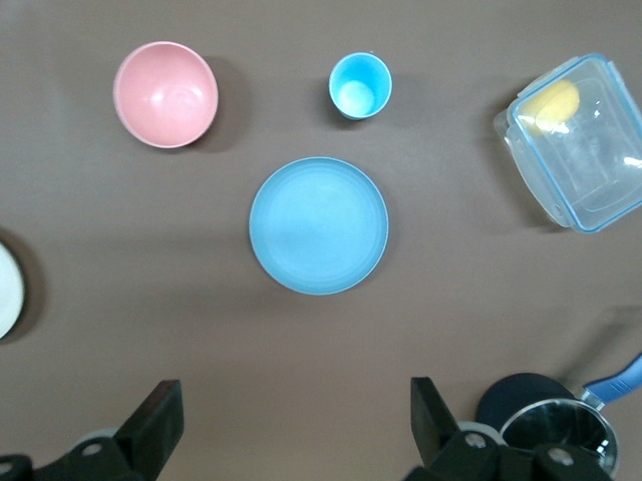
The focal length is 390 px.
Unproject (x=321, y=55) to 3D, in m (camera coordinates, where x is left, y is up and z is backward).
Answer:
(0.003, 0.265, -0.549)

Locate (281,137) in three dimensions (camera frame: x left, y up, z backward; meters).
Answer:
(0.062, 0.152, -0.566)

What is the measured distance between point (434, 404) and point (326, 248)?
460 millimetres

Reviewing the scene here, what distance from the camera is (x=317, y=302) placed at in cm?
59.7

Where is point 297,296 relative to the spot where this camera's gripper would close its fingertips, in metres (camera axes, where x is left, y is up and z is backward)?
(0.029, -0.023, -0.432)

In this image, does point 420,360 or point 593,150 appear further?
point 420,360

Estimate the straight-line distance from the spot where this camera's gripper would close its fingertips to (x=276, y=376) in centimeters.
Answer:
47.7

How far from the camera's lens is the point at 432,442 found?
0.117 m

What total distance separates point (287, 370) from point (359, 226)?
0.252 metres

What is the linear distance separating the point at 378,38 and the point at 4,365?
765mm

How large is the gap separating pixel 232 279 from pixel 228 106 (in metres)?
0.255

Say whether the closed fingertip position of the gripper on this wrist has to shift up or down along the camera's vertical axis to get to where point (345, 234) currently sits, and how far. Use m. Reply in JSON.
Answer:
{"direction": "up", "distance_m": 0.070}

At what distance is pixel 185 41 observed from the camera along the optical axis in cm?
55.0

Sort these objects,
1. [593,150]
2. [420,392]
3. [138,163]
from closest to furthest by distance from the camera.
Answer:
[420,392], [593,150], [138,163]

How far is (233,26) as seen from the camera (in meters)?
0.546

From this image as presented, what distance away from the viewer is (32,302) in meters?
0.602

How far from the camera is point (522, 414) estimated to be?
1.736ft

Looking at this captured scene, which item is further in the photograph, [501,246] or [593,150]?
[501,246]

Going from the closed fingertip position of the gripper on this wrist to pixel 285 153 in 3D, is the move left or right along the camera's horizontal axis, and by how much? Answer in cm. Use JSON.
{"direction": "left", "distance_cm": 4.5}

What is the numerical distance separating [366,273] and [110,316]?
40.5cm

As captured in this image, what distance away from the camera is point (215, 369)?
2.004ft

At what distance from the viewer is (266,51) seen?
550 millimetres

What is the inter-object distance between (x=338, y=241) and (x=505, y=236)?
0.249 metres

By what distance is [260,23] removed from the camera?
0.545 metres

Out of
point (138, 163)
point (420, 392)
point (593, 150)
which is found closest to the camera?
point (420, 392)

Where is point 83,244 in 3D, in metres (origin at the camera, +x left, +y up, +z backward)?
(0.368, -0.003, -0.591)
